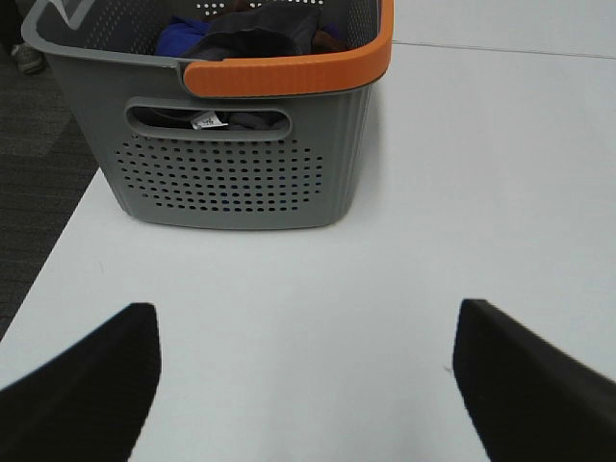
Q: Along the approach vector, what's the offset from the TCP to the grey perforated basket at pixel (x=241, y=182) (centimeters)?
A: 28.2 cm
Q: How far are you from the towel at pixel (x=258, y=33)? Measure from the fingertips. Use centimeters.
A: 41.3 cm
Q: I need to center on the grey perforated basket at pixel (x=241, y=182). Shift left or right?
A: Left
